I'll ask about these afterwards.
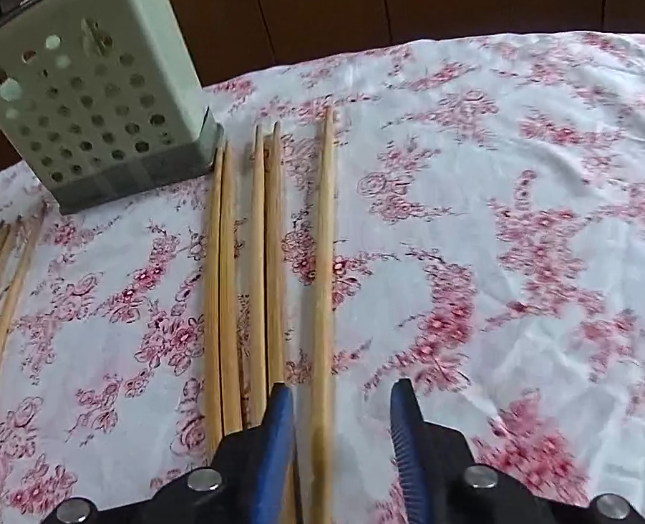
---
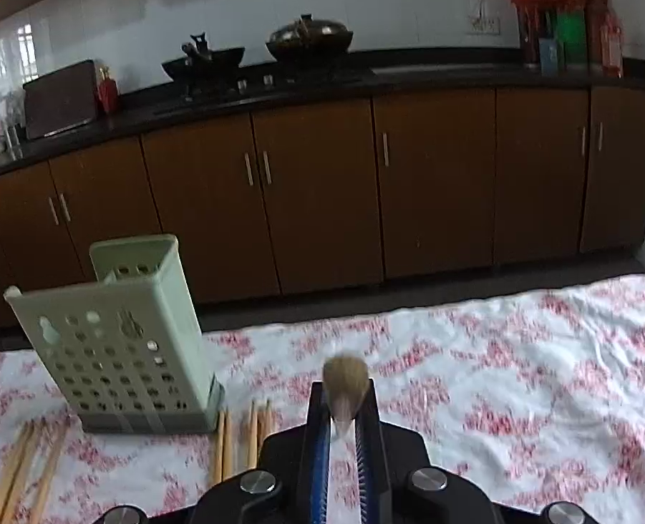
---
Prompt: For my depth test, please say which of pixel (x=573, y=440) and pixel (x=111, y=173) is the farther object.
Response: pixel (x=111, y=173)

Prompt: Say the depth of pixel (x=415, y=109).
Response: 1.34 m

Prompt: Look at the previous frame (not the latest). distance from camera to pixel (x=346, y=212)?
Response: 0.22 m

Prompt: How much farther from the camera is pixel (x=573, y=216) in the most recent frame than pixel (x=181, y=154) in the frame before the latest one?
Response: 1.25 m

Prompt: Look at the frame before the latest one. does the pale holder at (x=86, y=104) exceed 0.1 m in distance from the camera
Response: yes

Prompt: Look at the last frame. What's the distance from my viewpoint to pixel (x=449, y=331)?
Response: 0.41 m

